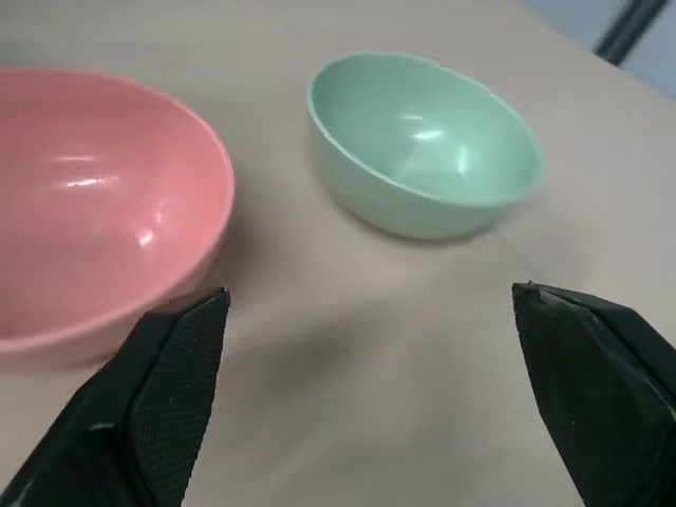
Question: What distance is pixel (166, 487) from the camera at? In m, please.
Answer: 0.066 m

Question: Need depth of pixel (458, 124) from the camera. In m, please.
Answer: 0.281 m

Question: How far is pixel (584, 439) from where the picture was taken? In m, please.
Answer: 0.071 m

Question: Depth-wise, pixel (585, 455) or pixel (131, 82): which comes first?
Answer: pixel (585, 455)

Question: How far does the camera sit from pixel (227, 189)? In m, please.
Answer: 0.165 m

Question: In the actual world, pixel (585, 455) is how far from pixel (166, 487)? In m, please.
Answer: 0.070 m

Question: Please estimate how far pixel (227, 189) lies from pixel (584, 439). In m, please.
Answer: 0.139 m

